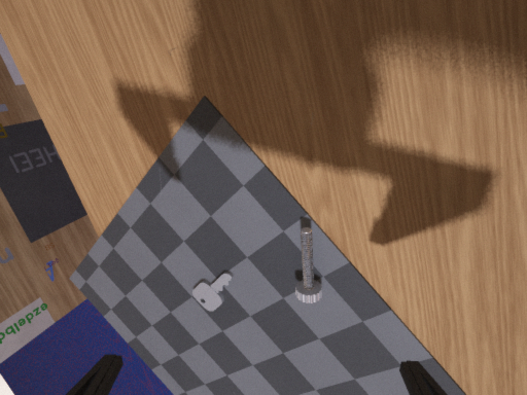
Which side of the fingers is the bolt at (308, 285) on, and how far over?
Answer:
Right 2.4 cm.
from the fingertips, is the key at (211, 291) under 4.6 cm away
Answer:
No.
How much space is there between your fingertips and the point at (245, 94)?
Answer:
11.8 cm.
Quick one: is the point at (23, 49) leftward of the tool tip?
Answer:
Yes.
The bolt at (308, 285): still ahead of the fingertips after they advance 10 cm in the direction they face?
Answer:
No.
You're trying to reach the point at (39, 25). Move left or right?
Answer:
Left.
